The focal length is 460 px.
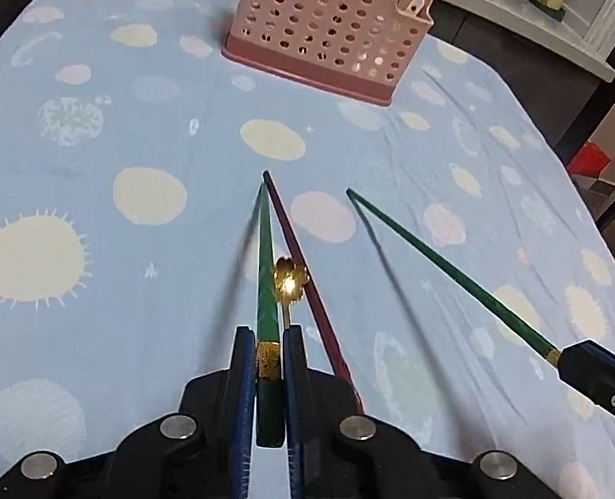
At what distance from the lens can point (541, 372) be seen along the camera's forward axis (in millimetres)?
303

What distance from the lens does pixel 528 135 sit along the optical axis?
1.847ft

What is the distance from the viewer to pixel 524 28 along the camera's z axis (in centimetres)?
86.2

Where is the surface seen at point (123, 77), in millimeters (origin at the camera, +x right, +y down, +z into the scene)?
(-152, -143, 338)

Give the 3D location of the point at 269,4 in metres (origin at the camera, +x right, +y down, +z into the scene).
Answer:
(-0.032, -0.223, 0.371)

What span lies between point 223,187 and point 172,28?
227 mm

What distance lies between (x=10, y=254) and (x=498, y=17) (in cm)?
99.3

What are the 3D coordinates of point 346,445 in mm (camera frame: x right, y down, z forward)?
(7, 34, 73)

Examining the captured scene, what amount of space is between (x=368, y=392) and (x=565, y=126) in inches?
48.10

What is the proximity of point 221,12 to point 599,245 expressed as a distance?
0.52 m

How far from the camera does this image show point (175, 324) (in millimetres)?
233

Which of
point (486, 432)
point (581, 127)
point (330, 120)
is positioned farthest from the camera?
point (581, 127)

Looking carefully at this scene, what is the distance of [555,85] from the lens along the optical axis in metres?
1.01

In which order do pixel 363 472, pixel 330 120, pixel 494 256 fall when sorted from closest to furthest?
pixel 363 472 < pixel 494 256 < pixel 330 120

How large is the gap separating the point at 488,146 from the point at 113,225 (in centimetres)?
41.2

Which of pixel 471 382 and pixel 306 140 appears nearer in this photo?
pixel 471 382

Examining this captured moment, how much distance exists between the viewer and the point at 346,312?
27.8 cm

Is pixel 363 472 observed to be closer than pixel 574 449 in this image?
Yes

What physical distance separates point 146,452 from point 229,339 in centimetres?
17.7

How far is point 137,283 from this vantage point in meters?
0.24

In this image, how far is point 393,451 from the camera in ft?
0.23

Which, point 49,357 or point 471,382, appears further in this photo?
point 471,382

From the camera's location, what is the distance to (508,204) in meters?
0.42
